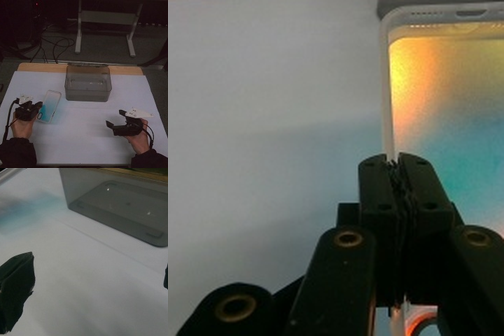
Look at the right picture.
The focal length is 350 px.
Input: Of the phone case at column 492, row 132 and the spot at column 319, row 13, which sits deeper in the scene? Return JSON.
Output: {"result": "spot at column 319, row 13"}
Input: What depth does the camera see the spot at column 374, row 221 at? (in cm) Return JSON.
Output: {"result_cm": 8}
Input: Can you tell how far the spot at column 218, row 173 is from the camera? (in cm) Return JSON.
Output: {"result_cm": 20}
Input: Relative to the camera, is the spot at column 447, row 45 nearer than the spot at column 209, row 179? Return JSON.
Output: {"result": true}
